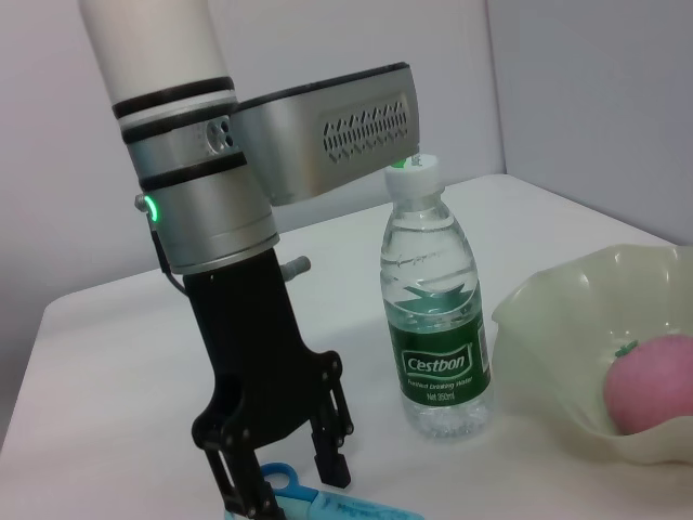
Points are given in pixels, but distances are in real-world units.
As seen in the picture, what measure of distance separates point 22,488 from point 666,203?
0.572 m

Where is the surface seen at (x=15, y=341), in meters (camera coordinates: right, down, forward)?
(-0.406, 0.096, 0.796)

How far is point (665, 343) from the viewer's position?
1.203ft

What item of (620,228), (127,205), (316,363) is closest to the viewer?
(316,363)

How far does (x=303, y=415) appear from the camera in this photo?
0.323m

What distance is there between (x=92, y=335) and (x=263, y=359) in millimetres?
415

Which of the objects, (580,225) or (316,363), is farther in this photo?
(580,225)

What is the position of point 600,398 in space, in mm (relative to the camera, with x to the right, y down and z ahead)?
(155, 86, 415)

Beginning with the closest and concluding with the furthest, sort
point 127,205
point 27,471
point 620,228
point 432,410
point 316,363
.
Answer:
point 316,363 < point 432,410 < point 27,471 < point 620,228 < point 127,205

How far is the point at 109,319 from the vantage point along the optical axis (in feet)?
2.248

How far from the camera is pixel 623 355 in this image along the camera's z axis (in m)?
0.383

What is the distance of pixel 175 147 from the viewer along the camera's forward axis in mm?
280

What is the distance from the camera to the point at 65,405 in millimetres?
543

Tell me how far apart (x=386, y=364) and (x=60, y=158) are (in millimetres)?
469

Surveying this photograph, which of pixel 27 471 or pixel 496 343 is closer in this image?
pixel 496 343

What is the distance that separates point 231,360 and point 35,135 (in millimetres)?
552

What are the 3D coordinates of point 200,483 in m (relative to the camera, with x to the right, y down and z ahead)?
(-0.098, 0.142, 0.422)

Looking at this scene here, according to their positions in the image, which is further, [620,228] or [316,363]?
[620,228]

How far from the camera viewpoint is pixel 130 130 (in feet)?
0.925

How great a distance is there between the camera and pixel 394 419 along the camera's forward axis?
17.44 inches

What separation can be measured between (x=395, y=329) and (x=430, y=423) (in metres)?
0.065

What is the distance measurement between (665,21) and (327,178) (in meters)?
0.402

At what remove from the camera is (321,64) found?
78.6 centimetres
